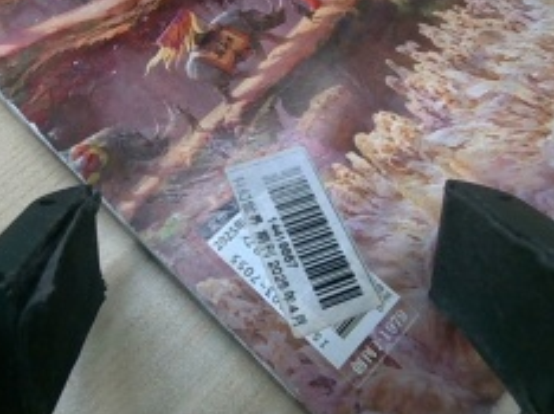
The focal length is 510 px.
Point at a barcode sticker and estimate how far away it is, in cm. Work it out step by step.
Location: (304, 240)
Endpoints: (266, 160), (338, 322)
Apparent size = √((338 - 266)² + (322 - 160)²) = 177 px
Actual size ≈ 3.8 cm
Distance from the camera = focal length × actual size / apparent size = 510 × 3.8 / 177 = 10.9 cm
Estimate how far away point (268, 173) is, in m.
0.12
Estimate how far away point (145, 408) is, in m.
0.10
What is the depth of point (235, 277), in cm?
10.4
